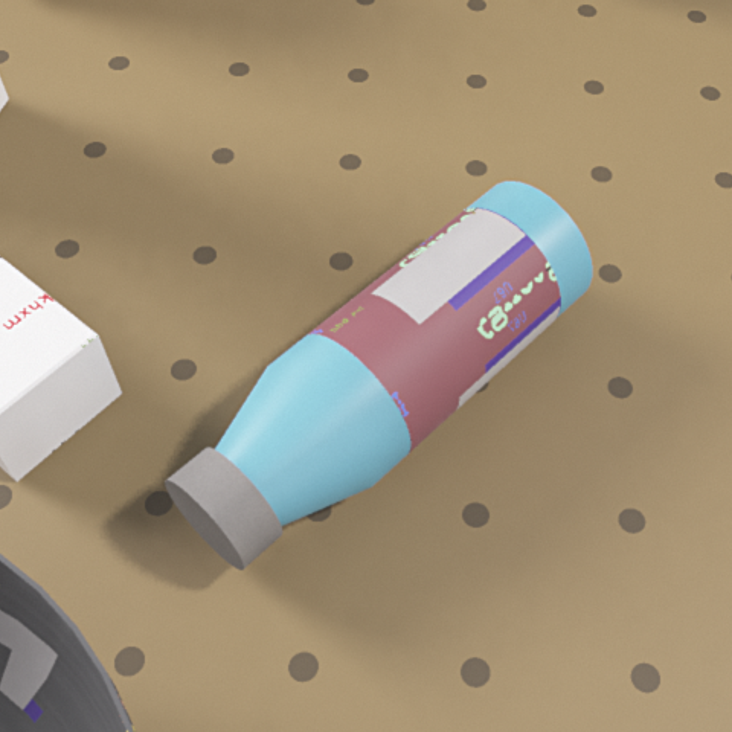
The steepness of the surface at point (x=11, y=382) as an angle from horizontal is 0°.
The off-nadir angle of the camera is 33°.
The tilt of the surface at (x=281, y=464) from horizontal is 32°.
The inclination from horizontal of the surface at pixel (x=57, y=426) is 90°.
